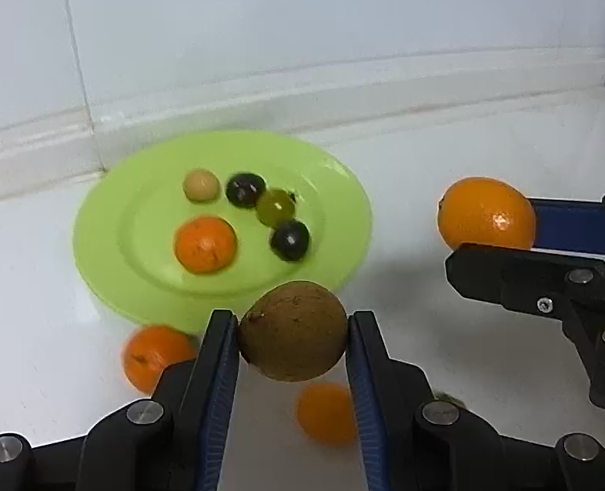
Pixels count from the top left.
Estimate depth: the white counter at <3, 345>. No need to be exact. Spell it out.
twenty-six centimetres
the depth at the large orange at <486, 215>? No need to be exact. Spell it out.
fifteen centimetres
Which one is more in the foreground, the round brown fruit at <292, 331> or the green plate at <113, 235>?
the round brown fruit
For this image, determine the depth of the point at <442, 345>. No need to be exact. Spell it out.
twenty-eight centimetres
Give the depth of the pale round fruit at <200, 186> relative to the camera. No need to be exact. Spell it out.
thirty-five centimetres
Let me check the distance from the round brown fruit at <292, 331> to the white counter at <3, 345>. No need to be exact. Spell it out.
twenty-five centimetres
